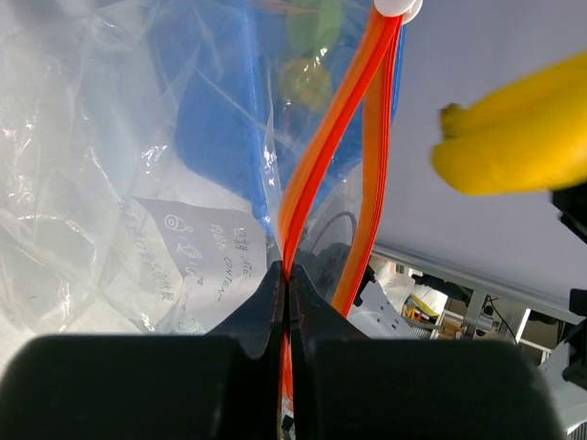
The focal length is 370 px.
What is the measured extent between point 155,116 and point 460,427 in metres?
0.349

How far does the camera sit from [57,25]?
0.807 feet

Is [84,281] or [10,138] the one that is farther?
[84,281]

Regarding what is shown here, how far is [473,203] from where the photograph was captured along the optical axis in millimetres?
692

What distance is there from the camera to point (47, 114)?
0.857 feet

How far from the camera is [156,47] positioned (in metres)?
0.309

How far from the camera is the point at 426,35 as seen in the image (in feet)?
1.758

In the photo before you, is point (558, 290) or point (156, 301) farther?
point (558, 290)

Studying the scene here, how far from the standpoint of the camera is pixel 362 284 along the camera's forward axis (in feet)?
1.657

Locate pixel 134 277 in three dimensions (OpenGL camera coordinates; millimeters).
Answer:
(-158, -57, -368)

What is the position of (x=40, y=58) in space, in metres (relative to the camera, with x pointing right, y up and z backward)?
(-0.167, 0.107, -0.244)

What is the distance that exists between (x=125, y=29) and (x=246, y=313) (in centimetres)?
28.5

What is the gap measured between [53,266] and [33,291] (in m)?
0.022

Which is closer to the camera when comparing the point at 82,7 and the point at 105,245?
the point at 82,7

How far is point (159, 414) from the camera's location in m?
0.029

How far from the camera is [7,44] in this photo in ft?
0.738

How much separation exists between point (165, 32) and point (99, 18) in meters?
0.054
